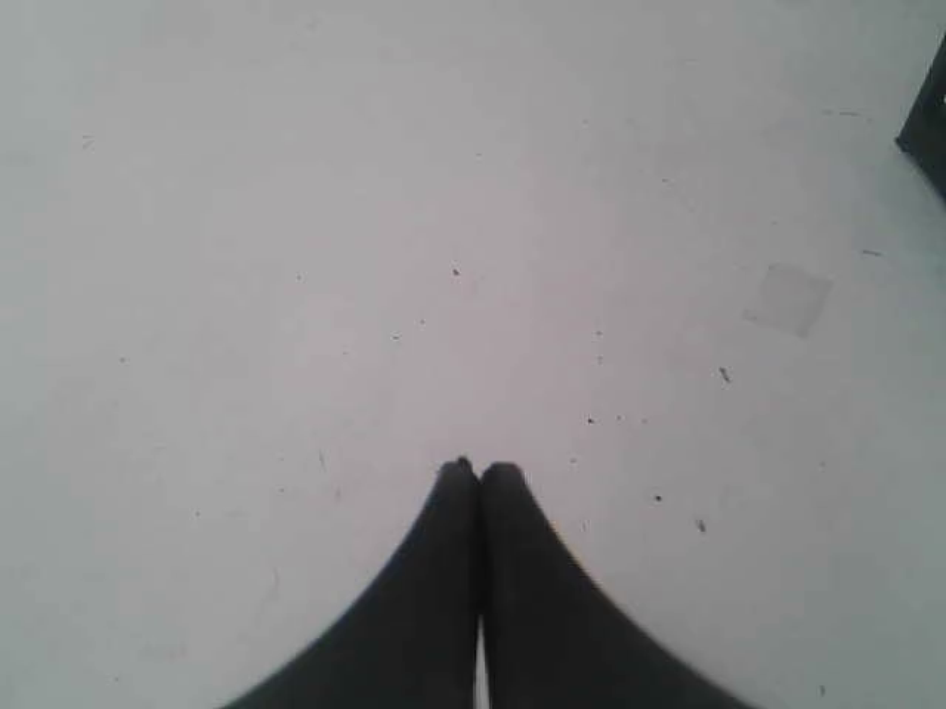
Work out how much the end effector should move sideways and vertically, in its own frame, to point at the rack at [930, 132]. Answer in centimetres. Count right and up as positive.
24.8, 2.8
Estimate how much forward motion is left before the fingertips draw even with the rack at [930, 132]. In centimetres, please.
30.9
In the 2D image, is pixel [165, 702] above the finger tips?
no
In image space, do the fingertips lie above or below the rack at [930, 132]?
below
